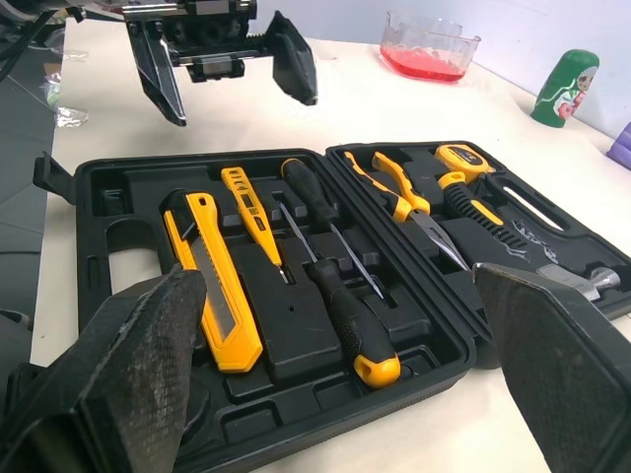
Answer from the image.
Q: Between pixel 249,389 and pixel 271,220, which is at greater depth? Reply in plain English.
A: For pixel 249,389 versus pixel 271,220, the deeper object is pixel 271,220.
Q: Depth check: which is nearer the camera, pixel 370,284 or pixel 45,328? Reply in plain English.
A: Depth-wise, of pixel 370,284 and pixel 45,328, the nearer is pixel 45,328.
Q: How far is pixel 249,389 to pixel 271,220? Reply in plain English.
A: Measured in 3D, the distance from pixel 249,389 to pixel 271,220 is 12.8cm.
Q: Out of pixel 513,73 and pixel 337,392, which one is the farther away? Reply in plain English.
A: For pixel 513,73 versus pixel 337,392, the deeper object is pixel 513,73.
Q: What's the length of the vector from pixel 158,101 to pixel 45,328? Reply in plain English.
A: The distance from pixel 158,101 to pixel 45,328 is 13.0cm.
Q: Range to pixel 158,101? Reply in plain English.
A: In this image, the depth of pixel 158,101 is roughly 20.5cm.
